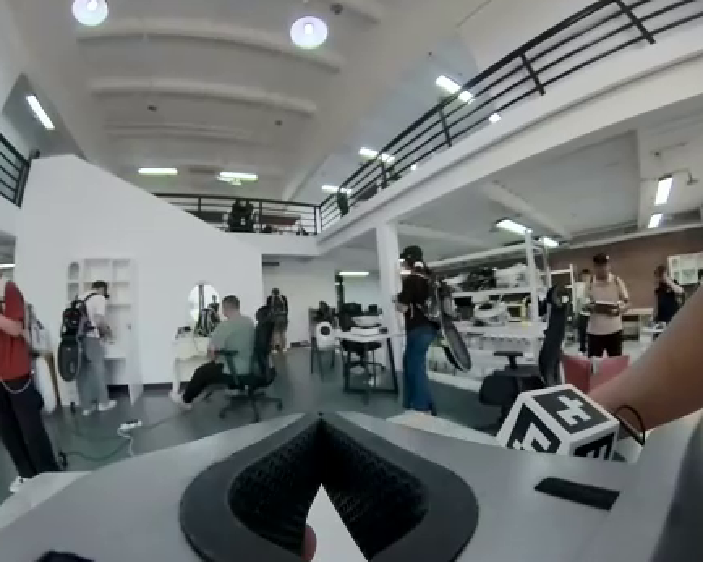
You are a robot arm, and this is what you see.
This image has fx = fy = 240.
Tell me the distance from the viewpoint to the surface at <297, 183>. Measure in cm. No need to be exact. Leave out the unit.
668
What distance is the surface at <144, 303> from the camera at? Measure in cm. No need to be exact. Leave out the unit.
253
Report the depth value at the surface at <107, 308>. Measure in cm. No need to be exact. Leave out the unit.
219
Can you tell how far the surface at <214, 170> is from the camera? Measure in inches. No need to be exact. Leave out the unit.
253
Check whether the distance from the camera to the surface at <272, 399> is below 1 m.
no
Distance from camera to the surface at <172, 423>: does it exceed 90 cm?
yes
